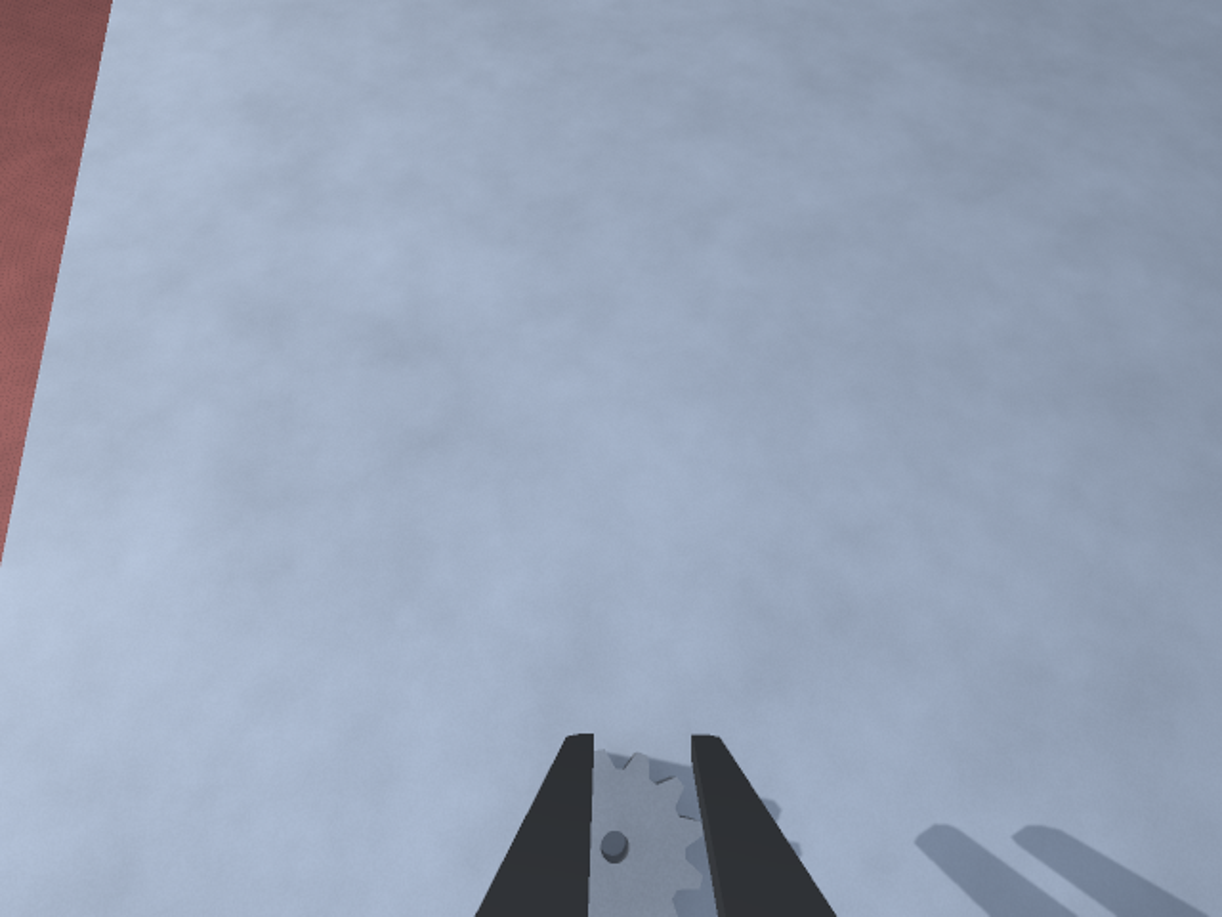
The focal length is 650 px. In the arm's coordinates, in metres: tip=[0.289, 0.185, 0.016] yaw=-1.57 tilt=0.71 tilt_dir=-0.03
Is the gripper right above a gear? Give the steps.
Gear: at (648, 841)
Where the gripper would land if it went straight down: (627, 753)
Error right in the picture: about 0.004 m
Error up in the picture: about -0.024 m
Picture right, in the arm's axes = (cos(yaw), sin(yaw)) = (cos(-1.57), sin(-1.57)) = (0.001, -1.000)
Picture up, in the arm's axes = (-sin(yaw), cos(yaw)) = (1.000, 0.001)
Move = error right * picture right + error up * picture up = 0.004 * (0.001, -1.000) + (-0.024) * (1.000, 0.001) = (-0.024, -0.004) m
Goal = tip + move = (0.289, 0.185) + (-0.024, -0.004) = (0.265, 0.181) m
Length of the move = sqrt((-0.024)^2 + (-0.004)^2) = 0.024 m
Lined up (within 0.02 m)? 0.024 >= 0.02, so no
